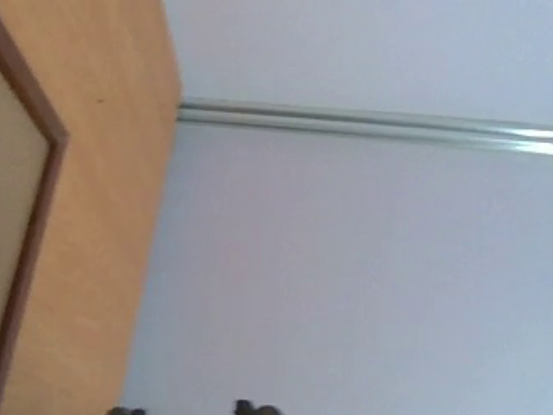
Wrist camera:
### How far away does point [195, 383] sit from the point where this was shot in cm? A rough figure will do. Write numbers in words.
Seventy-nine centimetres

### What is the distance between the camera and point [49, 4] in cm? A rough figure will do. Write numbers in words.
Forty-four centimetres

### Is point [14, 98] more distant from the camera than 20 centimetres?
Yes

